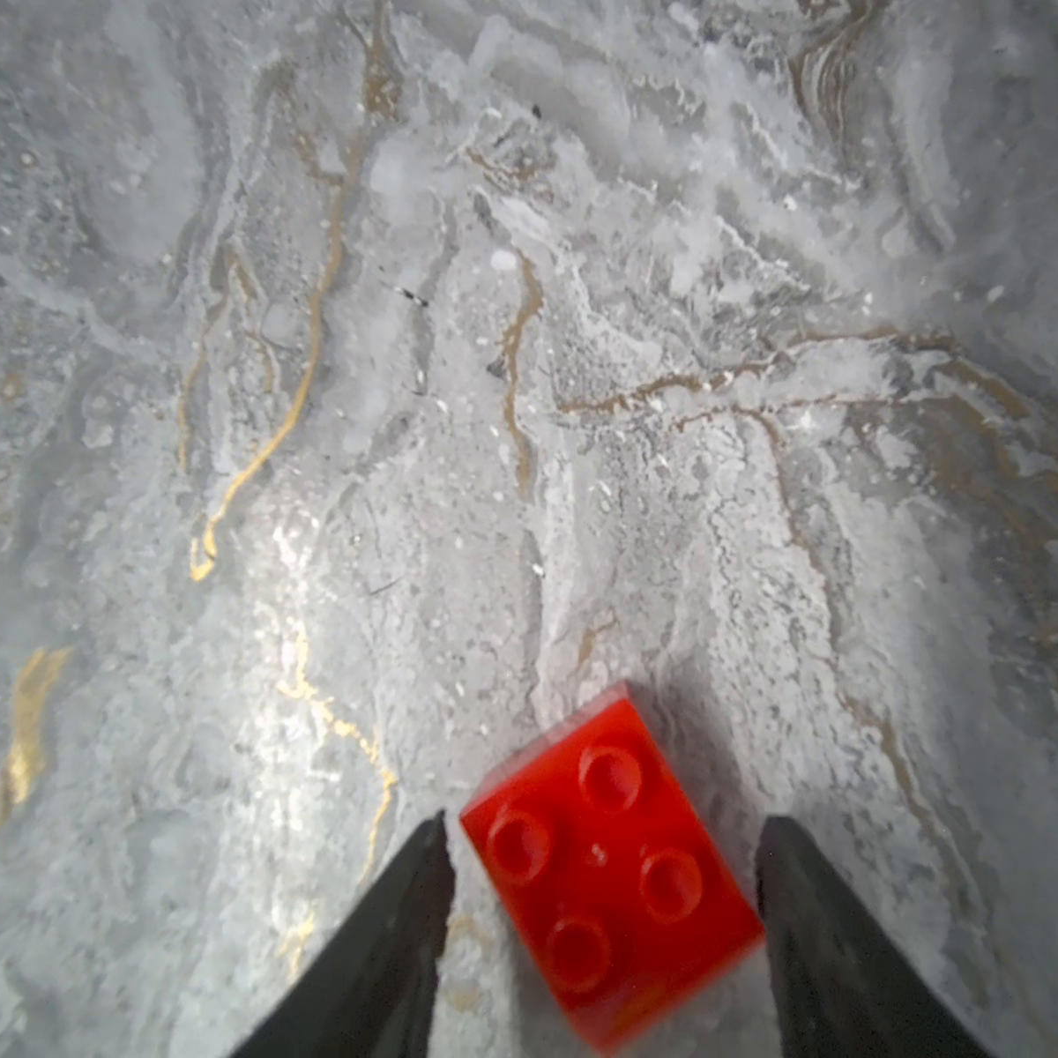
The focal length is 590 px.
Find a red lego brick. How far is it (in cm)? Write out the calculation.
Position in the image: (634, 916)
Edges: (514, 925), (700, 819)
Apparent size = sqrt((700 - 514)^2 + (925 - 819)^2) = 214 px
Actual size ≈ 3.0 cm
Depth = focal length * actual size / apparent size = 590 * 3.0 / 214 = 8.3 cm
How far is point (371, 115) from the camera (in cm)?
12.2
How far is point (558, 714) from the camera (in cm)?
11.0
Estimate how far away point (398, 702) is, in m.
0.11
